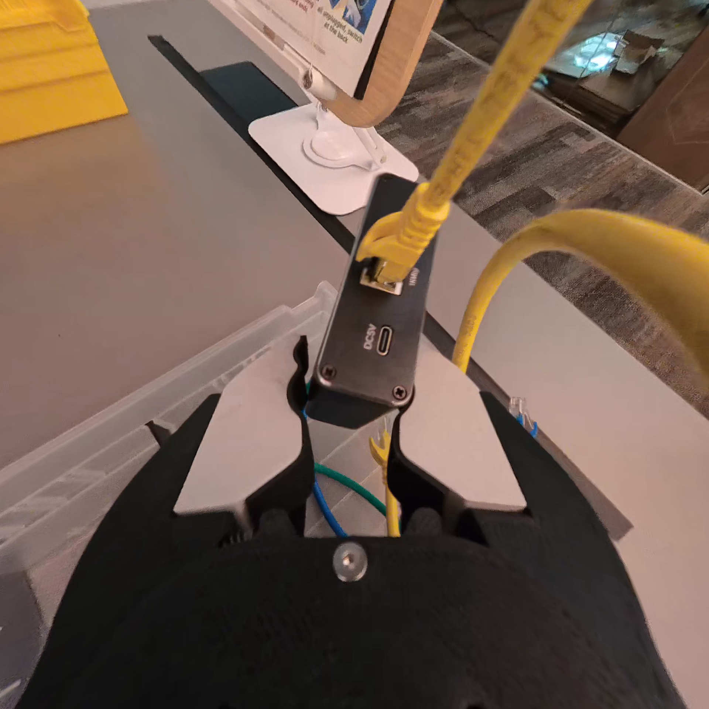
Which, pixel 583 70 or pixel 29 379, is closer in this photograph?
pixel 29 379

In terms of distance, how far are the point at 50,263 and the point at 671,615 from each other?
64.6cm

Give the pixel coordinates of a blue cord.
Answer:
(326, 506)

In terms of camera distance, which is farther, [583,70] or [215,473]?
[583,70]

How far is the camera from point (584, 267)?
1.373 metres

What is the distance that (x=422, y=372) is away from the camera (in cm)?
10.3

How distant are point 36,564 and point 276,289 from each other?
28.4cm

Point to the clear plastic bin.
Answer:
(184, 383)

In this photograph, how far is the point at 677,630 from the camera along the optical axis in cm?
22.8

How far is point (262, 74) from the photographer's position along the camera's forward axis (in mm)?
504

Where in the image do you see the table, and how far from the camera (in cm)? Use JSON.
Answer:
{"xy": [115, 268], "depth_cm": 31.8}

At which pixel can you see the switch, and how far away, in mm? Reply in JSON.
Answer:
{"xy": [377, 307], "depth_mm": 92}

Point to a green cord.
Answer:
[356, 487]

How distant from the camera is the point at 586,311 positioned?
126.8 cm

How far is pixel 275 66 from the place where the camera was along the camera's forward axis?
1.695 feet

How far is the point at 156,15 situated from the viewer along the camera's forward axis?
0.552 metres

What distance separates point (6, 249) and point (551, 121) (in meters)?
2.688

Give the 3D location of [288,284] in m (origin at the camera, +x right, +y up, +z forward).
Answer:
(-0.073, 0.078, 0.330)

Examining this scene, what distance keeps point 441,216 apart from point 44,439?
0.340 m

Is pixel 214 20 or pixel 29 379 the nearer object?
pixel 29 379

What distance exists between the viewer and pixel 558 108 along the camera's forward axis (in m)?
1.998

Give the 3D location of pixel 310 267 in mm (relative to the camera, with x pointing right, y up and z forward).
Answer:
(-51, 100, 342)
